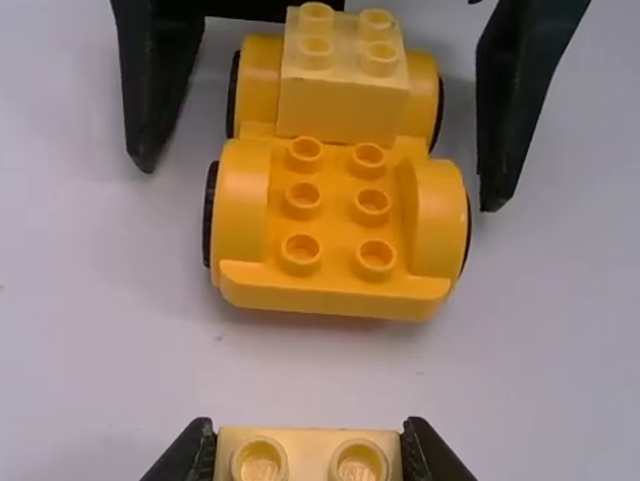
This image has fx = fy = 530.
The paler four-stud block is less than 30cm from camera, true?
yes

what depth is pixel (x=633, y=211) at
about 17.5cm

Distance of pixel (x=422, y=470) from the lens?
about 7.3cm

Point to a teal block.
There isn't a teal block in this view.

